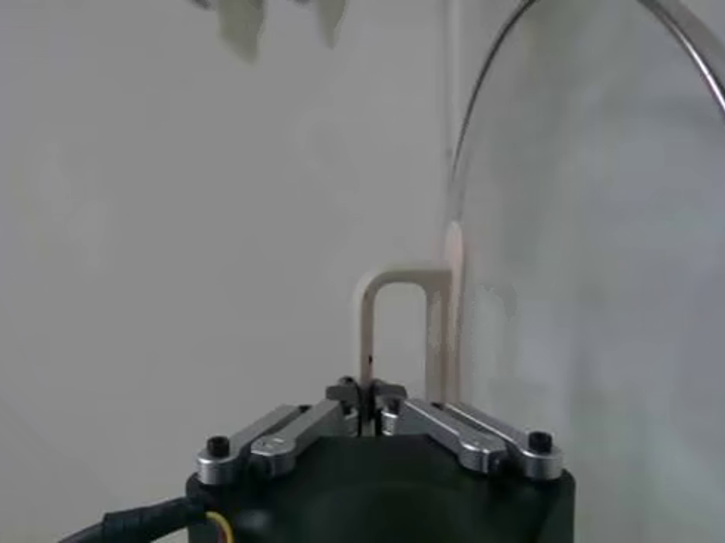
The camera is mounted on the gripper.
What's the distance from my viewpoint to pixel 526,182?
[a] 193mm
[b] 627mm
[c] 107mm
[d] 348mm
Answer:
d
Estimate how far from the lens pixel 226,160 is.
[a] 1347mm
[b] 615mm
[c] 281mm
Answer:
b
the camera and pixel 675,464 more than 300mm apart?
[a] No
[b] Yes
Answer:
a
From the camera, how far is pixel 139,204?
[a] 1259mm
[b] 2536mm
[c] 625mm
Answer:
c
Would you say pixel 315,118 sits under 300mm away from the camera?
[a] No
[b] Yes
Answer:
a
